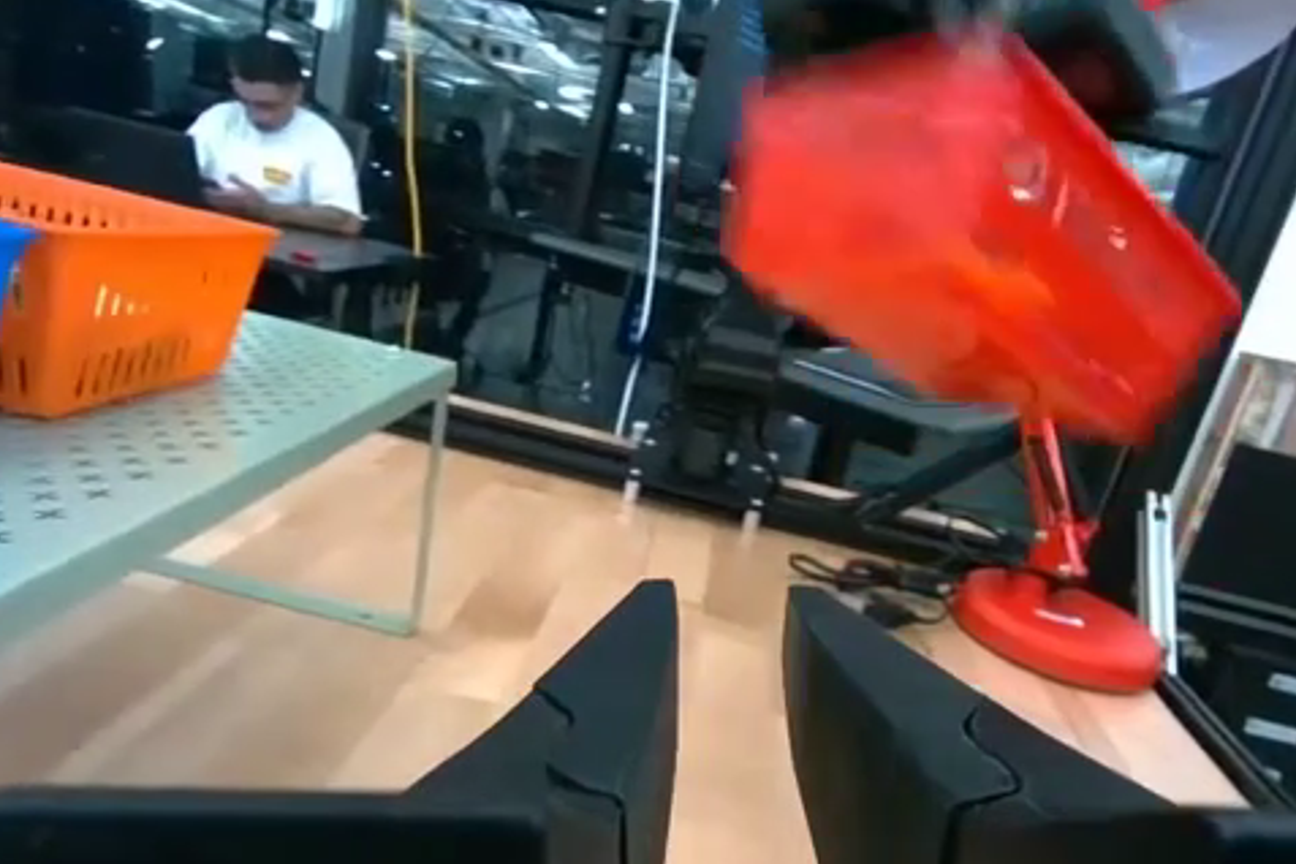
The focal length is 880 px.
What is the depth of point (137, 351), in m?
0.28
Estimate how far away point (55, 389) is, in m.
0.25
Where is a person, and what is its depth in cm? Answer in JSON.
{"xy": [281, 131], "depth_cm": 257.8}
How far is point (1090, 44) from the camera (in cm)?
27.6
